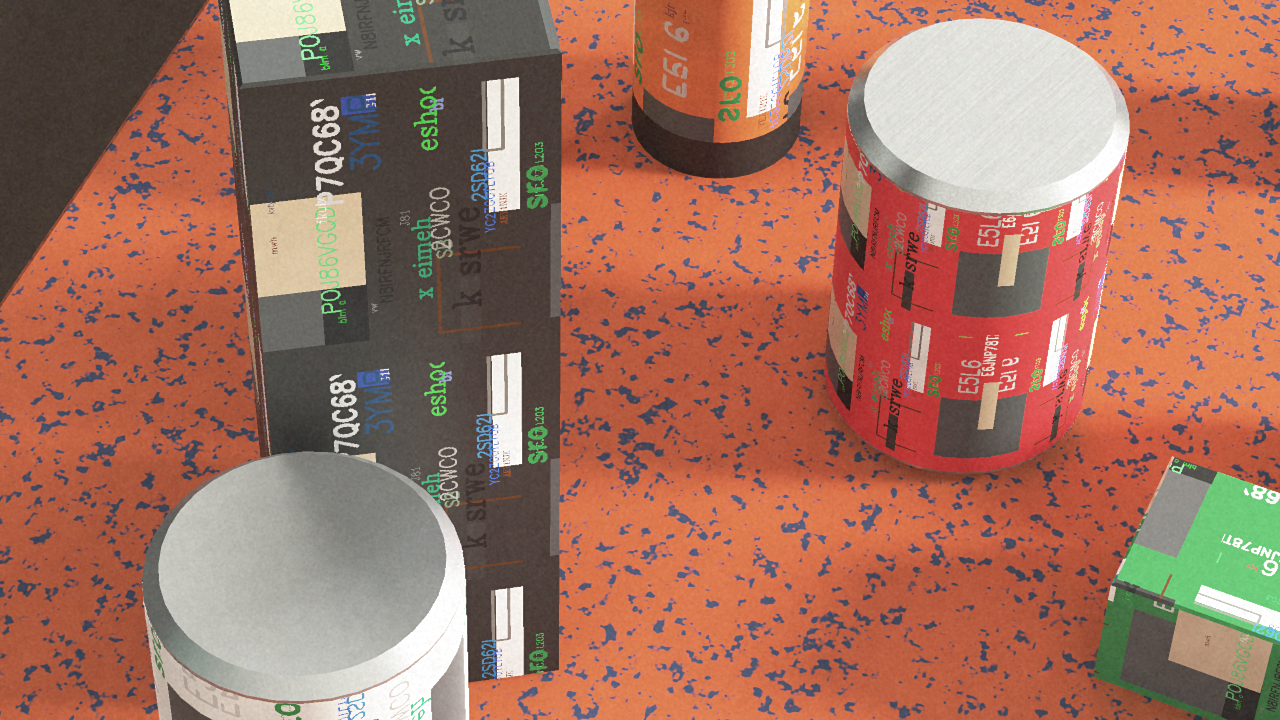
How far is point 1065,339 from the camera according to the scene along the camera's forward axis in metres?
0.918

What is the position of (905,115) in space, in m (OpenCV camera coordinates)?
(0.069, -0.064, 0.889)

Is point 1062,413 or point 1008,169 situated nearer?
point 1008,169

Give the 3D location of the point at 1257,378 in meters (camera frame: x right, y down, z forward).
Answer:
(0.177, 0.005, 0.978)

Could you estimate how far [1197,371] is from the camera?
97.9cm

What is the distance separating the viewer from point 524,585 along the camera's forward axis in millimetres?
872

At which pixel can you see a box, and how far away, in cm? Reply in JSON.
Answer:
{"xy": [413, 269], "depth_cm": 78.0}

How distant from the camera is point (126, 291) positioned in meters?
0.992

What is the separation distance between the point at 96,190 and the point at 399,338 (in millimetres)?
252

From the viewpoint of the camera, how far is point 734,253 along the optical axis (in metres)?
1.008

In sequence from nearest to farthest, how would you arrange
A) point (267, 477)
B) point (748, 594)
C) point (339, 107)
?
point (339, 107)
point (267, 477)
point (748, 594)

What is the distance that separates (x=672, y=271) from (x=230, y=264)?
13.0 centimetres

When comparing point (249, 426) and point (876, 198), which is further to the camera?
point (249, 426)

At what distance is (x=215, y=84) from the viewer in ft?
3.453

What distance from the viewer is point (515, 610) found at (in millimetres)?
879

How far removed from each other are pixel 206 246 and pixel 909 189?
236mm

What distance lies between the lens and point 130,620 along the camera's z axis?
91.0 centimetres

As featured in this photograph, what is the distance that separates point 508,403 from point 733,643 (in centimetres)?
12.4
